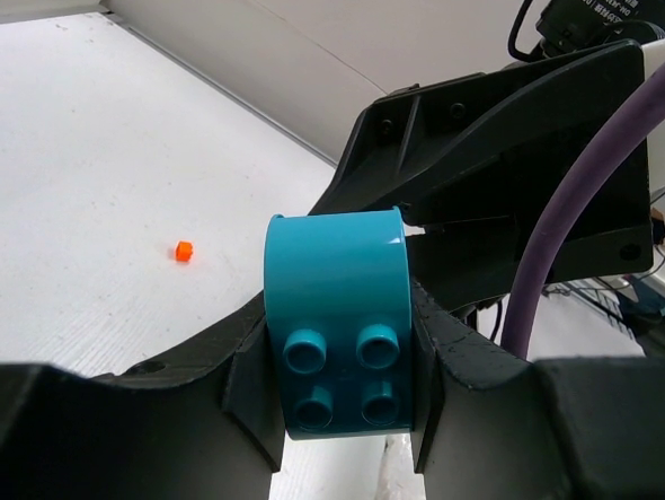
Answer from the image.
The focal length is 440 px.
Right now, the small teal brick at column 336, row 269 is 4.8 cm from the gripper tips.
